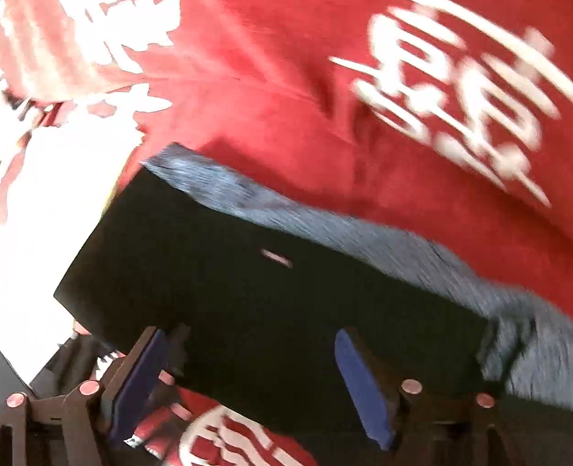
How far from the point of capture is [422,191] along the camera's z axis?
0.755ft

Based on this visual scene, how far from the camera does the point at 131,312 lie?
187 mm

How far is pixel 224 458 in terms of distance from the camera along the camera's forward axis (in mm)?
225

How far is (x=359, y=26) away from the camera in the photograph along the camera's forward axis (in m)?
0.152

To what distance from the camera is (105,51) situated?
0.222 meters

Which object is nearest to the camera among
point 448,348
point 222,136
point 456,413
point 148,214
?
point 456,413

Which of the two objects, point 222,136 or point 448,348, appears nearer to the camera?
point 448,348

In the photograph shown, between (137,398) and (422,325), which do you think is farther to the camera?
(422,325)

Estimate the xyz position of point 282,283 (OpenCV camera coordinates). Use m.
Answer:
(-0.003, 0.040, 0.222)

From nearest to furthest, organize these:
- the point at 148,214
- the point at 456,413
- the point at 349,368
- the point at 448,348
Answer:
the point at 456,413 < the point at 349,368 < the point at 448,348 < the point at 148,214

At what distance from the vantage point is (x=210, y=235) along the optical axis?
0.775 ft

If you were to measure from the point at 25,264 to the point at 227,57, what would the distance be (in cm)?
54.7

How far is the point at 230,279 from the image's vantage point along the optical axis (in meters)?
0.227

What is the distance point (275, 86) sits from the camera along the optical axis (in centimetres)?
21.7

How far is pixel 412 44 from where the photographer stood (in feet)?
0.475

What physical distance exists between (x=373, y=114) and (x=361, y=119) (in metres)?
0.011

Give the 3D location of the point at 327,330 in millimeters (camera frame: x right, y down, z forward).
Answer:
(33, 74, 207)

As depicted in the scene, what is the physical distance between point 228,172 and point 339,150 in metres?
0.106

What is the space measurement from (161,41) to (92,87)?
21.6cm

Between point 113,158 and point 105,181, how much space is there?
0.114ft

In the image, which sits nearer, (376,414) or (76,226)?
(376,414)

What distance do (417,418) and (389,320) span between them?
0.140 meters

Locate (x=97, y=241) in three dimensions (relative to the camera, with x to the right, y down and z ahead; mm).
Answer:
(-153, 4, 194)
